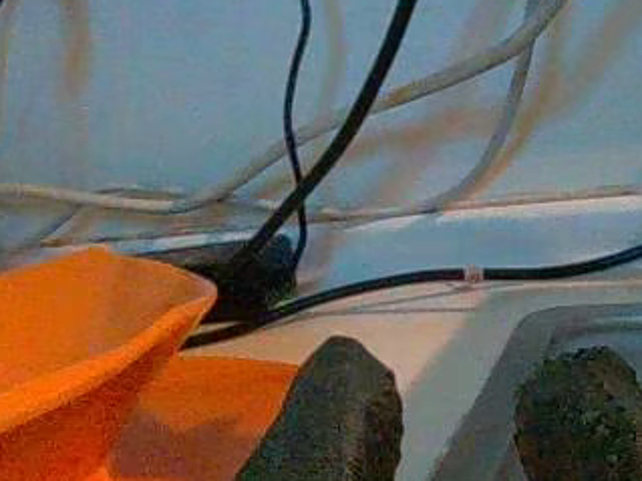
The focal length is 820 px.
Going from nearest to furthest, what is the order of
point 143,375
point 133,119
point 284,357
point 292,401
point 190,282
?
point 292,401 < point 143,375 < point 190,282 < point 284,357 < point 133,119

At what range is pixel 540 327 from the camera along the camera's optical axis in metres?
0.325

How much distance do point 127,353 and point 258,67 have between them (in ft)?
0.841

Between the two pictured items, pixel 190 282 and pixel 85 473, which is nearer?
pixel 85 473

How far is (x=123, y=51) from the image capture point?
1.511 feet

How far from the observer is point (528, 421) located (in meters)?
0.100

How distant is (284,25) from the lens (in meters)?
0.411

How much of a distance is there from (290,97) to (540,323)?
16.9cm

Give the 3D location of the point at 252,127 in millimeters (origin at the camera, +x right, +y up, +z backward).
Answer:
(-34, 58, -435)

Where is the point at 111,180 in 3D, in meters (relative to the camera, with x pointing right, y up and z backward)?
(-0.119, 0.034, -0.491)

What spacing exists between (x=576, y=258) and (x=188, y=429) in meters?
0.209

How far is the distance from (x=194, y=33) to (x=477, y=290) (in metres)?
0.196

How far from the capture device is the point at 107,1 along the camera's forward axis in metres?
0.456

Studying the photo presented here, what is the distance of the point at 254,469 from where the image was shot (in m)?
0.074

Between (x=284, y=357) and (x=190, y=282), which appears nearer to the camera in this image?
(x=190, y=282)

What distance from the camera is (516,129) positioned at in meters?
0.385

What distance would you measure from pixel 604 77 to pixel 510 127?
4.8cm

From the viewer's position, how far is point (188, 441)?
263mm

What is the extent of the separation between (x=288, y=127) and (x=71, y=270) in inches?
5.52

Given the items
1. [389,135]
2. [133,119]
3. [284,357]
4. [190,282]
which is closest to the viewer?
[190,282]

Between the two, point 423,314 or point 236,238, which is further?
point 236,238

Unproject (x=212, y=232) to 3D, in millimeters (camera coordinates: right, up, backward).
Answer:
(-59, 4, -465)

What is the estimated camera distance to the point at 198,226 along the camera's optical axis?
18.42 inches
